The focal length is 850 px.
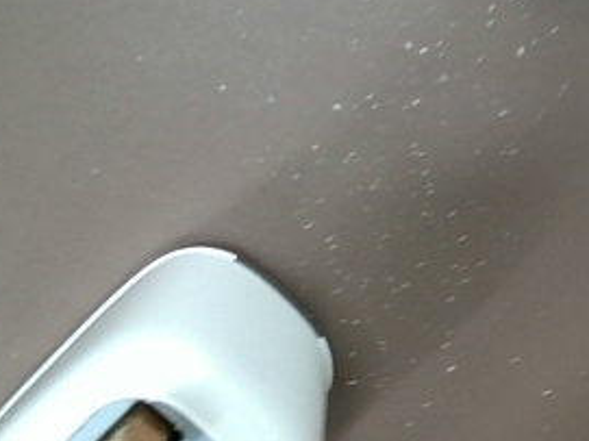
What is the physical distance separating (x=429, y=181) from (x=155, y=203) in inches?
6.46

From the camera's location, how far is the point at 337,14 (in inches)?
18.94

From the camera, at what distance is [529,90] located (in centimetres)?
48.5

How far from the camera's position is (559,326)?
51.6 centimetres

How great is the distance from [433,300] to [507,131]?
113 mm

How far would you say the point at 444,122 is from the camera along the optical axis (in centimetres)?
49.1

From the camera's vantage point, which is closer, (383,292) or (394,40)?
(394,40)

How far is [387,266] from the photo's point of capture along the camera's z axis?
513 millimetres

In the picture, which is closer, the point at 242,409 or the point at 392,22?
the point at 242,409

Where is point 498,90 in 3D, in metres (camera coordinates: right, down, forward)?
(0.120, -0.076, 0.486)

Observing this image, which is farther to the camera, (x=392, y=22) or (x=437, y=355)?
(x=437, y=355)

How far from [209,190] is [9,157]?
119mm

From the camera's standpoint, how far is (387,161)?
0.499 metres

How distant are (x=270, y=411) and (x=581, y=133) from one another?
0.255 m

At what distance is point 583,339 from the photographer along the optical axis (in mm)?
517

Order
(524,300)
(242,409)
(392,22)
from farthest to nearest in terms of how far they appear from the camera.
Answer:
(524,300)
(392,22)
(242,409)

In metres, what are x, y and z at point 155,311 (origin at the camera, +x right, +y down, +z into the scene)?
(-0.064, 0.043, 0.400)

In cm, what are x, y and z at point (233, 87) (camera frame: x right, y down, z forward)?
(-3.4, -7.7, 49.4)

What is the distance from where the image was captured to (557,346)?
51.9 cm

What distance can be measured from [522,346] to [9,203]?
12.81 inches

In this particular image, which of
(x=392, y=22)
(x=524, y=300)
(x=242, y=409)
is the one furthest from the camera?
(x=524, y=300)

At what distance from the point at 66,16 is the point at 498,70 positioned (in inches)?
9.84

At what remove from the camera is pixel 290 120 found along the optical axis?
19.54 inches
